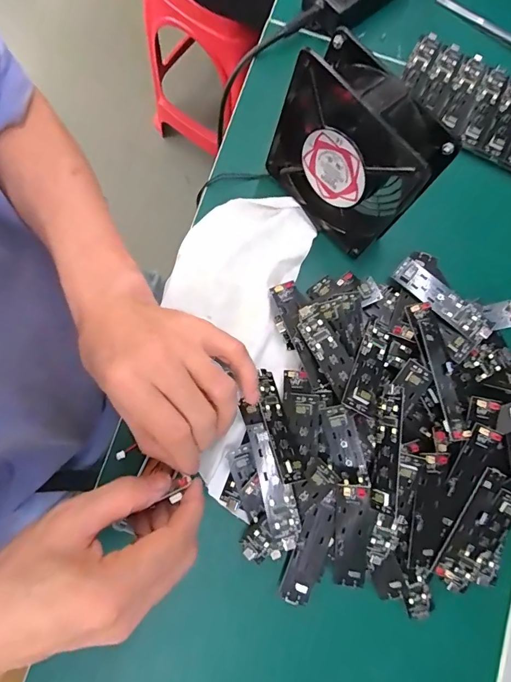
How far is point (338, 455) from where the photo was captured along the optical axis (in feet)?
1.037

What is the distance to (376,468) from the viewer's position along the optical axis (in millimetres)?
298

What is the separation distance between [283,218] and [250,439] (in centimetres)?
19.5

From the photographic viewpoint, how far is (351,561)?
0.311 m

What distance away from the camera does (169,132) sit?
4.010 feet

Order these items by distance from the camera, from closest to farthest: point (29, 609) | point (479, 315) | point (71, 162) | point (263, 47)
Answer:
1. point (29, 609)
2. point (71, 162)
3. point (479, 315)
4. point (263, 47)

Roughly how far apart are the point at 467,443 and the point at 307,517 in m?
0.133

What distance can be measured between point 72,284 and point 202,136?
93.8cm

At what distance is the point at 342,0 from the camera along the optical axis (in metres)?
0.377

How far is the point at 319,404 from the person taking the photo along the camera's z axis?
0.320 m

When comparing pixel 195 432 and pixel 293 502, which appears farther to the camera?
pixel 293 502

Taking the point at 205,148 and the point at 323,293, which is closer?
the point at 323,293

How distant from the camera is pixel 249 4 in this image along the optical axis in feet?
2.169

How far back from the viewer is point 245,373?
0.267 m

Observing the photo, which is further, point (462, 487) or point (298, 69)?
point (462, 487)

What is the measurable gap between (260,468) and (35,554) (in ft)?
0.510

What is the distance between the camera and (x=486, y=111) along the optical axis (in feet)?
1.308

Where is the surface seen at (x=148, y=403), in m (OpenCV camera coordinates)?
(-0.062, 0.036, 0.236)

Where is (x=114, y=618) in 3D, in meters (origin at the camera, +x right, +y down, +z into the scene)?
(-0.069, 0.135, 0.197)

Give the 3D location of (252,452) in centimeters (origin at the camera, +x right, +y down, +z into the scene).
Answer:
(-0.2, 8.7, 31.5)

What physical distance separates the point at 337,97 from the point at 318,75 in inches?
0.73

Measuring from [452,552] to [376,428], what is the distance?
114 mm

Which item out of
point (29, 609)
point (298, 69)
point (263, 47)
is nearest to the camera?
point (29, 609)
